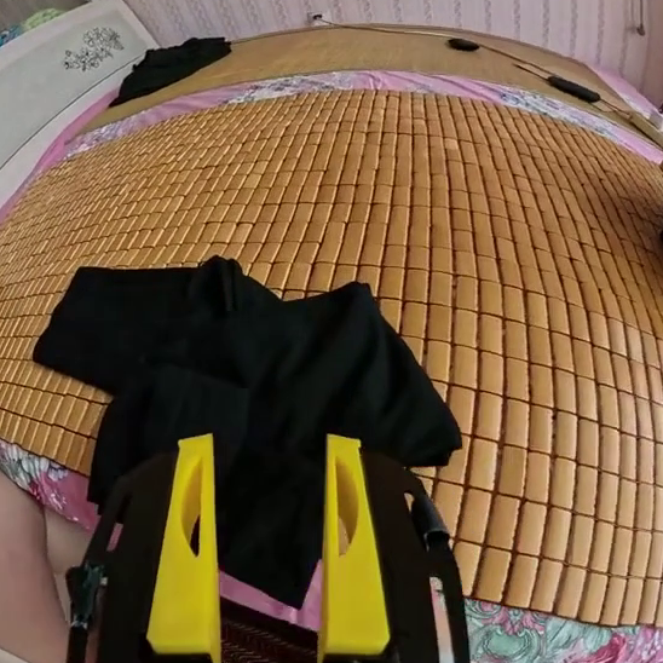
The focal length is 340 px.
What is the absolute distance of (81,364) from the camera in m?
0.359

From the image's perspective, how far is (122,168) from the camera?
2.265 ft

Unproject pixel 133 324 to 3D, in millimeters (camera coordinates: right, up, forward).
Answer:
(-240, 20, 380)

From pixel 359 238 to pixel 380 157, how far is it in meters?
0.211

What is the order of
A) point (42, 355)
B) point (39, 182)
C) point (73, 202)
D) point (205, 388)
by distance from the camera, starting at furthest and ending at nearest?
point (39, 182)
point (73, 202)
point (42, 355)
point (205, 388)

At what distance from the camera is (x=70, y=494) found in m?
0.283

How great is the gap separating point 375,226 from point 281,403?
277mm

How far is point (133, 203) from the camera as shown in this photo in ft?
1.885

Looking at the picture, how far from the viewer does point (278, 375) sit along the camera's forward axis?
1.034 feet

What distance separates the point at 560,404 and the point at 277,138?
25.02 inches

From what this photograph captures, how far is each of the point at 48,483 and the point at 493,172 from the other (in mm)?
783

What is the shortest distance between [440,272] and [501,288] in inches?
2.86

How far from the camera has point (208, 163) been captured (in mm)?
612

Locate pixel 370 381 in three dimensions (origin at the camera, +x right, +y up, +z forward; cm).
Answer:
(3.5, -4.3, 30.2)

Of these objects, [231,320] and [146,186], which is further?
[146,186]

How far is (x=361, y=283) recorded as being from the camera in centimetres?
37.7

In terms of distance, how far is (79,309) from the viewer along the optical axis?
16.21 inches

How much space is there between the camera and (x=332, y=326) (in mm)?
347

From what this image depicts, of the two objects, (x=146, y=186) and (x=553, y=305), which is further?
(x=146, y=186)

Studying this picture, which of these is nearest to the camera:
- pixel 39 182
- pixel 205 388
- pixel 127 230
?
pixel 205 388

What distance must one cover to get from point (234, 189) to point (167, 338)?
1.010 ft

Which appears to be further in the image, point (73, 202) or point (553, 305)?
point (73, 202)

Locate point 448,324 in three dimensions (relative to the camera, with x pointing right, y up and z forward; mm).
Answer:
(124, 11, 362)
